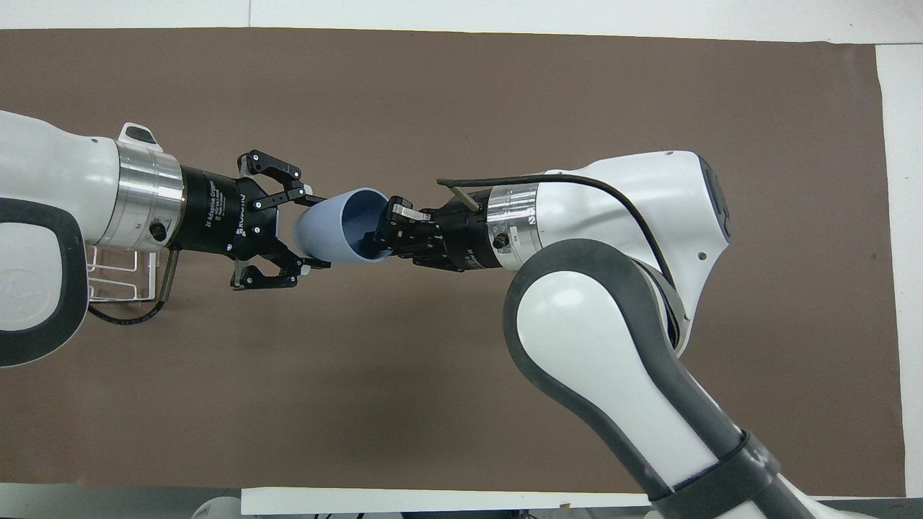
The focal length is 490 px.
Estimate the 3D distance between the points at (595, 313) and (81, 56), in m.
1.051
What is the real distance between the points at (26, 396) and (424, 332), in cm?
67.4
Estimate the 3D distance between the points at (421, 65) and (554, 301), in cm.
71.0
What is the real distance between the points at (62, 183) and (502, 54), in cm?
71.7
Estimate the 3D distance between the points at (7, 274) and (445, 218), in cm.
31.4
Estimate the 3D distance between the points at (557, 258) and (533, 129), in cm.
62.2
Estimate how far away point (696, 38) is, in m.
0.886
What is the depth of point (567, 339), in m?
0.286
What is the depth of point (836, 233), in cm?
85.6
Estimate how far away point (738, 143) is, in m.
0.877
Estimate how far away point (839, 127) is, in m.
0.879
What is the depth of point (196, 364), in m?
0.828
